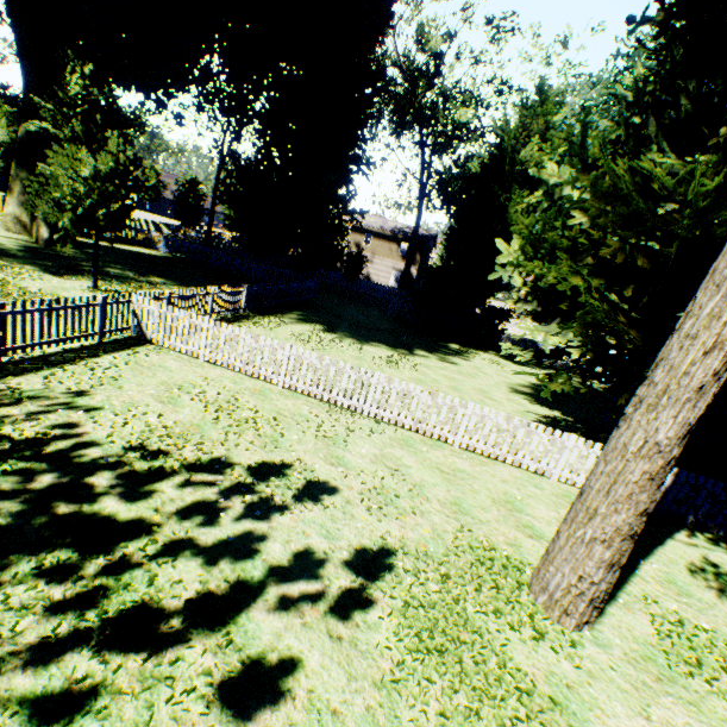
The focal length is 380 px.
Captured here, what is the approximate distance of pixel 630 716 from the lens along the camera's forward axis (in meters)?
4.37

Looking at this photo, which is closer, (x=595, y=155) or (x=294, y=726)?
(x=294, y=726)

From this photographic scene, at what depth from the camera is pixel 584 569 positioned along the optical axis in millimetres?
5136

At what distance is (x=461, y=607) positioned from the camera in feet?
17.0

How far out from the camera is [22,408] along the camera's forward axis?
683cm

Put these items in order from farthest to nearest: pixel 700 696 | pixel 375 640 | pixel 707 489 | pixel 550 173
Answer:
pixel 550 173
pixel 707 489
pixel 700 696
pixel 375 640

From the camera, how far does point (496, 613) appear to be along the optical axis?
5.19 m

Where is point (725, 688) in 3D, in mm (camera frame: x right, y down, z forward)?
(4732, 4257, 4972)

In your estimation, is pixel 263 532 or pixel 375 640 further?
pixel 263 532

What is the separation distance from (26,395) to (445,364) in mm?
15174

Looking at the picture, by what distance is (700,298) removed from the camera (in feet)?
14.6

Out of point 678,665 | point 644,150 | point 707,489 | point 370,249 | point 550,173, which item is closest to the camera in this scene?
point 678,665

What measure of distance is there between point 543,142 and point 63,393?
84.7 ft

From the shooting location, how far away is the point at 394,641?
177 inches

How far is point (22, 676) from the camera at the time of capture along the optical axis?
10.9 ft

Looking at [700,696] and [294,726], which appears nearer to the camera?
[294,726]

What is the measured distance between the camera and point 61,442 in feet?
20.6

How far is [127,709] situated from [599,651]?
18.4 ft

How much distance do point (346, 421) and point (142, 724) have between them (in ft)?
22.4

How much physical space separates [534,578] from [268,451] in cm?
507

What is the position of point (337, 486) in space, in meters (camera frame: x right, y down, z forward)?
(-0.49, 2.29, 7.08)

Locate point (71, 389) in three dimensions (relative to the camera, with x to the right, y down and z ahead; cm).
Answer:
(-603, 55, 783)

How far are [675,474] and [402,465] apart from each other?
641 centimetres
